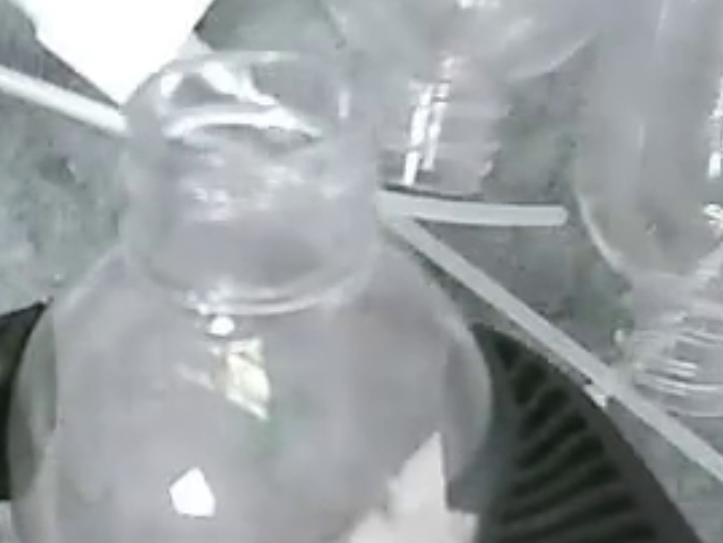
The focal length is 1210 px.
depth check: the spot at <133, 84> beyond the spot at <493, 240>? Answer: no
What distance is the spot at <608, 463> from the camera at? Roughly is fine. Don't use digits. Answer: eleven centimetres
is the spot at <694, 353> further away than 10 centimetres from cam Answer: yes
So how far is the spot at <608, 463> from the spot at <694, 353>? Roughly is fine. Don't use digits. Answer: nine centimetres
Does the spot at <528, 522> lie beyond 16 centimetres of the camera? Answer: no
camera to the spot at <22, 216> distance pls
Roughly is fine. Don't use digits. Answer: eighteen centimetres
